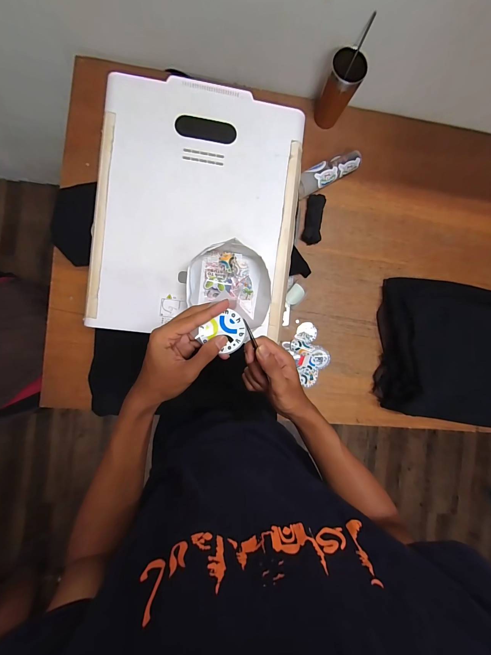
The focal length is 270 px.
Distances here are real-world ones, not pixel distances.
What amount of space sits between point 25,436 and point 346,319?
162.7 centimetres

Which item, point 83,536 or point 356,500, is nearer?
point 83,536

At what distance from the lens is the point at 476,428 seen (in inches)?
31.51

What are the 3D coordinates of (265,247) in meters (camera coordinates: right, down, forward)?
(0.042, -0.166, 0.578)

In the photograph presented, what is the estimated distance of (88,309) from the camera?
1.772ft

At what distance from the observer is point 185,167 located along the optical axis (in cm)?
56.6

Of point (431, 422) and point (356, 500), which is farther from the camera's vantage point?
point (431, 422)

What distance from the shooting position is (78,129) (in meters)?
0.72

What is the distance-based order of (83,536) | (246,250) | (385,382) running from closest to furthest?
1. (83,536)
2. (246,250)
3. (385,382)

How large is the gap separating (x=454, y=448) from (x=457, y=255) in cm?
139.3

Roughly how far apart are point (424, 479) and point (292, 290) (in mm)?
1680

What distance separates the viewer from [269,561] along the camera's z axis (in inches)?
9.54

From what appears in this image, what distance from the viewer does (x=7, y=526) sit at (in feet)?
4.43

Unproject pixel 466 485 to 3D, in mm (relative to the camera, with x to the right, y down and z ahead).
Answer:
(1397, 1001, 1644)

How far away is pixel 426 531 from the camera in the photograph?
1624 millimetres

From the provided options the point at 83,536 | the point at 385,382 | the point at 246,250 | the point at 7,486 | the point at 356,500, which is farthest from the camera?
the point at 7,486

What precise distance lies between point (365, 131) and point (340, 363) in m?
0.65

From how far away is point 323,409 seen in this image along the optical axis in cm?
74.3

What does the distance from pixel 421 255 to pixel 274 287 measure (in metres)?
0.51

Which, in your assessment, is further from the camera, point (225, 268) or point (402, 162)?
point (402, 162)

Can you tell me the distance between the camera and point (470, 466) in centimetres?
161.6

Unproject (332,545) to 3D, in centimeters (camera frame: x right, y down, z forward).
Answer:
(8.8, 22.0, 25.9)

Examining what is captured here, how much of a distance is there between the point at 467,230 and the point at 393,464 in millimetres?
1381
